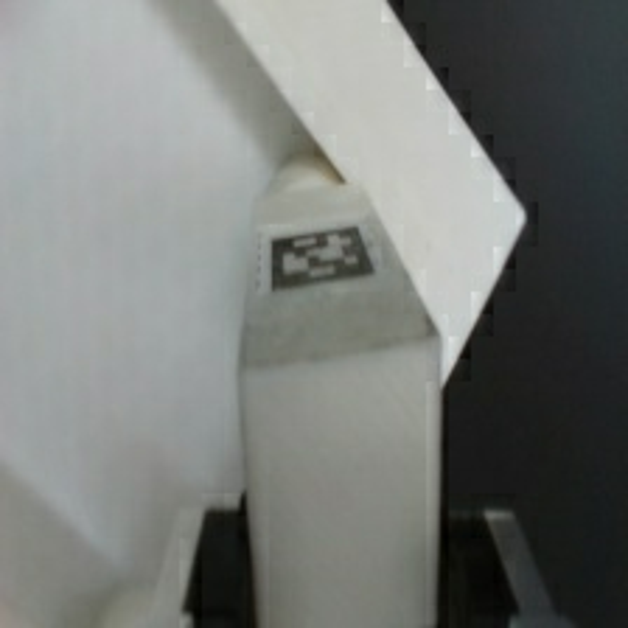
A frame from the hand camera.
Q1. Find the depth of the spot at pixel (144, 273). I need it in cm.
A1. 15.5 centimeters.

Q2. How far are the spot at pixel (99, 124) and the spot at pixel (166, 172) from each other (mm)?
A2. 22 millimeters.

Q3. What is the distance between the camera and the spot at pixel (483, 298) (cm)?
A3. 13.5 centimeters.

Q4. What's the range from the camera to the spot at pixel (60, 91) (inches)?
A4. 5.6 inches.

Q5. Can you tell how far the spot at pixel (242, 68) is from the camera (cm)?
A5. 14.3 centimeters.

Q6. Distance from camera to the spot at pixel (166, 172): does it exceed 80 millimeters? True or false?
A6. True.

